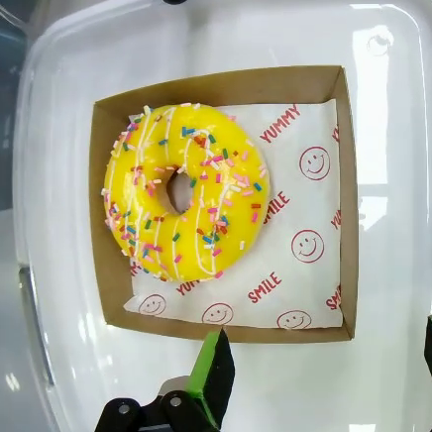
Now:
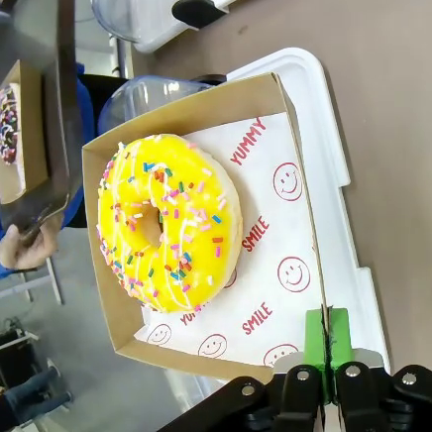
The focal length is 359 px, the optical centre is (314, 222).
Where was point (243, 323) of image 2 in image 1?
moved
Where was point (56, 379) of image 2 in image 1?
out of view
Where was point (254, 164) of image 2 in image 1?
moved
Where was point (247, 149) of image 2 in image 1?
moved
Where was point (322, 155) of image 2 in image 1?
[420, 194]
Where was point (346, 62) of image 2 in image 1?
out of view
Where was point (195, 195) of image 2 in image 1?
moved
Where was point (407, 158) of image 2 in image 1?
out of view
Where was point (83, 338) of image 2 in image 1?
out of view
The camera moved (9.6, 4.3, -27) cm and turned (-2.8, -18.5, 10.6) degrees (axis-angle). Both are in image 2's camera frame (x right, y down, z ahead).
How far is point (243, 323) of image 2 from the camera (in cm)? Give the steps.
Match in image 1: it moved, so can't triangulate
Depth by eye ~ 18.6 cm
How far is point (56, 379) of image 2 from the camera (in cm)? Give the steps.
Match in image 1: out of view, so can't triangulate
Depth by eye ~ 303.2 cm
